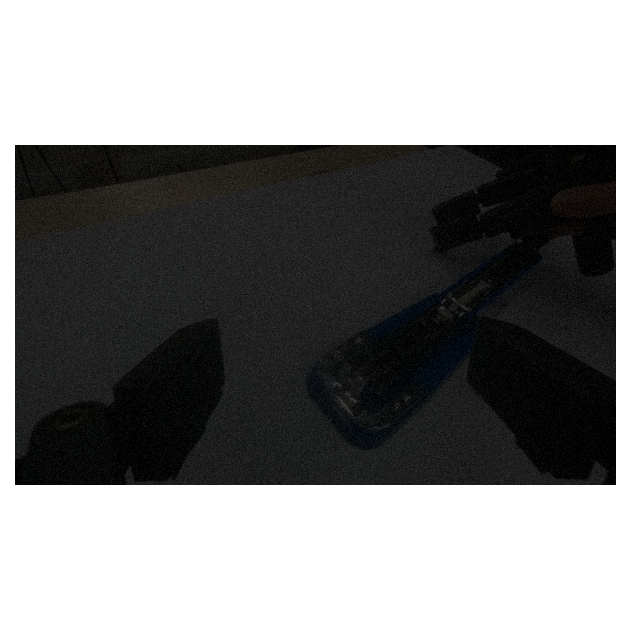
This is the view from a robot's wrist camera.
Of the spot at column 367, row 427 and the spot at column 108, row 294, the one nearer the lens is the spot at column 367, row 427.
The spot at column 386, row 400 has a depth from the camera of 16.7 cm.
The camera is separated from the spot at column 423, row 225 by 32.6 cm.
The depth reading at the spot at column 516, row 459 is 17.2 cm.
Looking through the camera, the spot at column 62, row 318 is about 19.3 cm away.
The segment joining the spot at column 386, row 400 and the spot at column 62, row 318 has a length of 20.5 cm.
